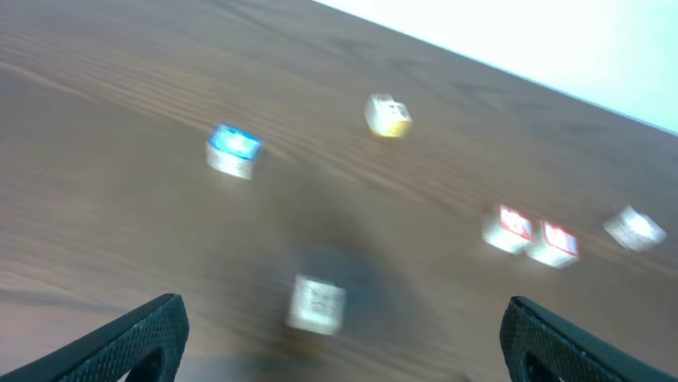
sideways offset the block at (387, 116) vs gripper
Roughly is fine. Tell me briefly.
Approximately 2 inches to the right.
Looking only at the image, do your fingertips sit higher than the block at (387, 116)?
No.
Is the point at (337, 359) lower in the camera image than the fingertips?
Yes.
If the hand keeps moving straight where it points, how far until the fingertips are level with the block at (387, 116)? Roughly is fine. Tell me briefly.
Looks like 13 inches.
